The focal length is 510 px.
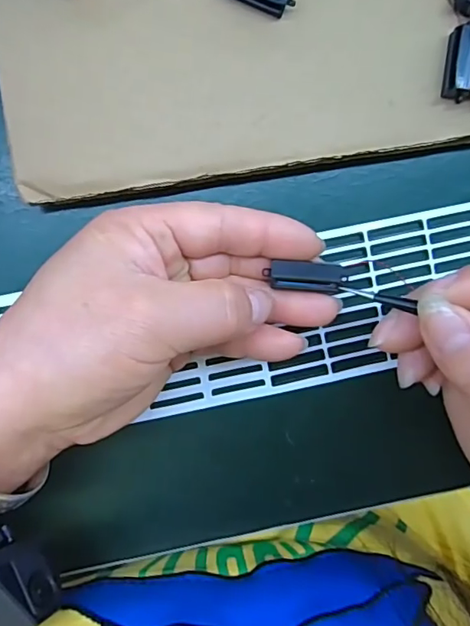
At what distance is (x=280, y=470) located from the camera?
0.809 ft

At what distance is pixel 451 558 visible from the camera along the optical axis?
0.37 m

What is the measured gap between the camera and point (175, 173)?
8.11 inches

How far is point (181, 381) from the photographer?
0.23 meters

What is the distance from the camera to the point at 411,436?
0.24 metres

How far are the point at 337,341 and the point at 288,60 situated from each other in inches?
4.90

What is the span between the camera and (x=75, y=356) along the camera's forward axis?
0.511 ft

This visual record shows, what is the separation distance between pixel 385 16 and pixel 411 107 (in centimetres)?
3.9

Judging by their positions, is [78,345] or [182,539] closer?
[78,345]

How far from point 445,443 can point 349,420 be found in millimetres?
41

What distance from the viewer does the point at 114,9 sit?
19.4 cm

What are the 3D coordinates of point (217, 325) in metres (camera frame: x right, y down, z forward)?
(-0.006, 0.004, 0.168)

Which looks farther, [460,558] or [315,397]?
[460,558]

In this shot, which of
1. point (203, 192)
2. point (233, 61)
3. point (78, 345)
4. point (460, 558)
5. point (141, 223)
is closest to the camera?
point (78, 345)

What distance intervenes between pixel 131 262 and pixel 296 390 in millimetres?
107

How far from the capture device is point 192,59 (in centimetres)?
19.9

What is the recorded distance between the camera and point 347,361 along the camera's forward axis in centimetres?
23.8

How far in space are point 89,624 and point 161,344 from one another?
120 mm

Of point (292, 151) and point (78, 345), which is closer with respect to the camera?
point (78, 345)

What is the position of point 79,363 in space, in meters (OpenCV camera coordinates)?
(-0.048, 0.015, 0.156)

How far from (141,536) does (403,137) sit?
21.3 centimetres

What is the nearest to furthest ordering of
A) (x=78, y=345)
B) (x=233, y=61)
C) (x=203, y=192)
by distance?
1. (x=78, y=345)
2. (x=233, y=61)
3. (x=203, y=192)

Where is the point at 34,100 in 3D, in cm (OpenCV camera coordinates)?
(-8.0, -8.4, 19.3)
